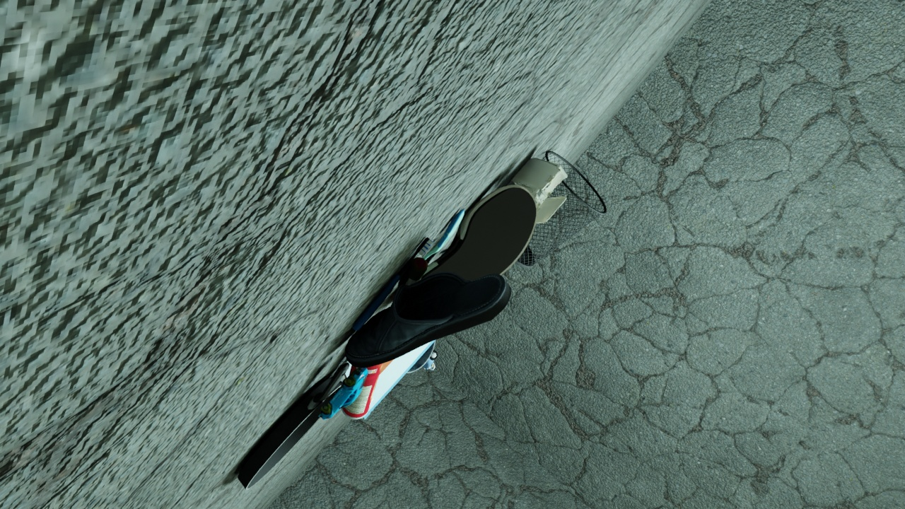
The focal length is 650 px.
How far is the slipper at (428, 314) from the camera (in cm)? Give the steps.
Edges: (345, 354), (510, 288)
Physical size parallel to the image plane ~ 24.9 cm
Size in the image = sqrt((510 - 345)**2 + (354 - 288)**2) = 178 px
Depth = focal length * physical size / size in the image = 650 * 24.9 / 178 = 90.9 cm
